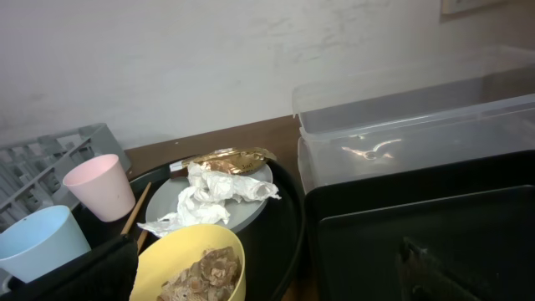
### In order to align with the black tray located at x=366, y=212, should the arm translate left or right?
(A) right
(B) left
(A)

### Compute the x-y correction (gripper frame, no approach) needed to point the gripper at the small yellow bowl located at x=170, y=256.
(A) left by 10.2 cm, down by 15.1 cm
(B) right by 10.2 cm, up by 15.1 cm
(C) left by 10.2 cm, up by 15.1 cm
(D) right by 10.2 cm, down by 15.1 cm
(A)

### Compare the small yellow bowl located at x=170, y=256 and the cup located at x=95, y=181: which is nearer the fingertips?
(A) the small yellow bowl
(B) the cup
(A)

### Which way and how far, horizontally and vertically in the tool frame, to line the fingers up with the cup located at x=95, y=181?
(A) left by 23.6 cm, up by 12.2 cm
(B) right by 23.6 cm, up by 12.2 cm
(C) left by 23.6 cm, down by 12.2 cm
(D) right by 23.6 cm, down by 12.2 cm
(C)

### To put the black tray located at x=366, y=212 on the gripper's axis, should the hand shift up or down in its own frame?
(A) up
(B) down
(B)

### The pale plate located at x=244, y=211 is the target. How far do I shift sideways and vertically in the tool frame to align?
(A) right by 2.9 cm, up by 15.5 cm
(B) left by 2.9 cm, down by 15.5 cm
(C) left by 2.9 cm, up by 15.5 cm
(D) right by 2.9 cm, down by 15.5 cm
(B)

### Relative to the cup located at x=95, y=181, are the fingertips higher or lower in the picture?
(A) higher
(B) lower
(B)

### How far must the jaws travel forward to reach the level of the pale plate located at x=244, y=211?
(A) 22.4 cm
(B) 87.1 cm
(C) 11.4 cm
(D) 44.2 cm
(A)

